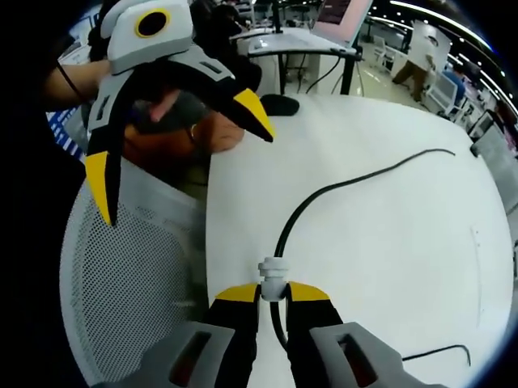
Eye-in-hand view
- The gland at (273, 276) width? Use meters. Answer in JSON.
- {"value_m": 0.017}
